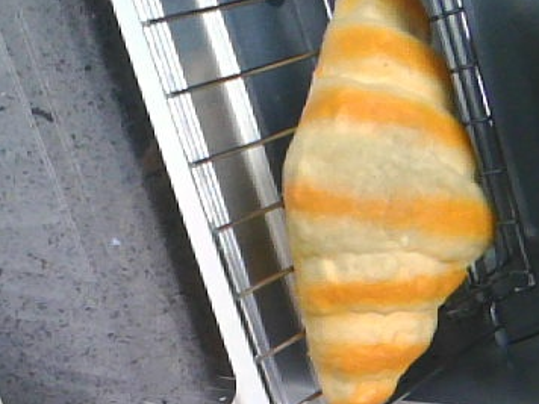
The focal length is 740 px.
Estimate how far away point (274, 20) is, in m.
0.328
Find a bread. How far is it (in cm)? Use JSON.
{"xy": [389, 220], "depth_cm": 23.5}
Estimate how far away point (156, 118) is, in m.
0.279
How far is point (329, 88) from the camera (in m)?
0.256
